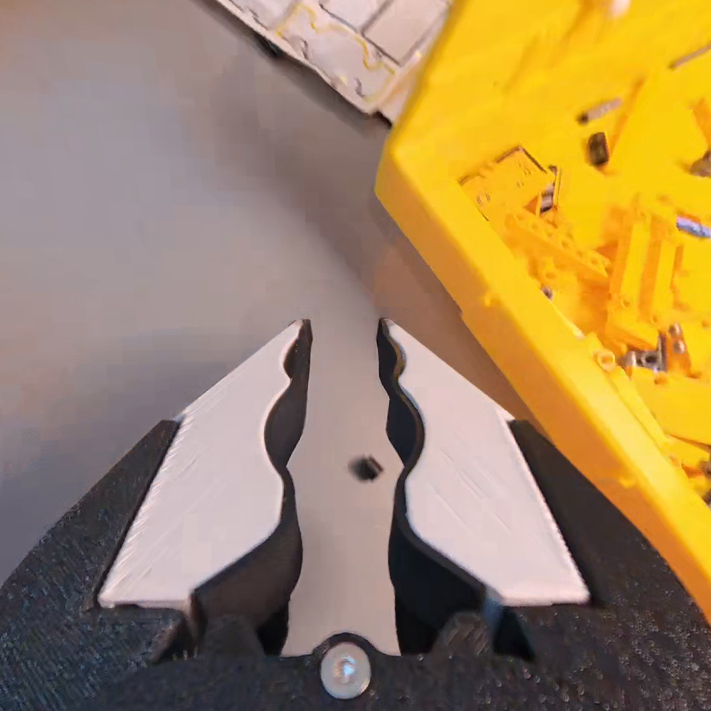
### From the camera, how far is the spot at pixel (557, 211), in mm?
Close to 208 mm.

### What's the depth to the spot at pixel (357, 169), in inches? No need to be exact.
I'd say 9 in.

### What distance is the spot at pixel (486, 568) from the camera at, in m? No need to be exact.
It's roughly 0.07 m from the lens.

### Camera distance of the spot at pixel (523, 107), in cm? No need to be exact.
19 cm, roughly.

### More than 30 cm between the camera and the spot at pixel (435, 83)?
nope

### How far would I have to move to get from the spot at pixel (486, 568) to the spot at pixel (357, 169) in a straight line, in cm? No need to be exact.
roughly 19 cm

